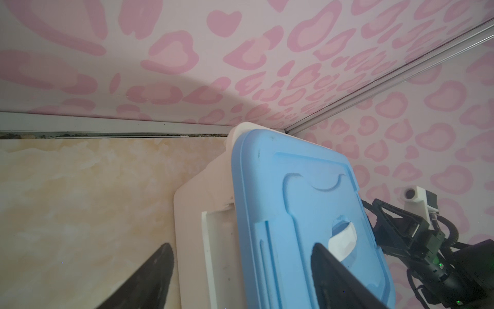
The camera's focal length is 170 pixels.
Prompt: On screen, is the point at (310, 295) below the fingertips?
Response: Yes

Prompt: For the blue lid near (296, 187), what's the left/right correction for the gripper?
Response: Right by 5.7 cm

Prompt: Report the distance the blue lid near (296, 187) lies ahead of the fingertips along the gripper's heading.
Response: Around 7.9 cm

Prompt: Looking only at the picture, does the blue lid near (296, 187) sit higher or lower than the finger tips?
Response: Higher

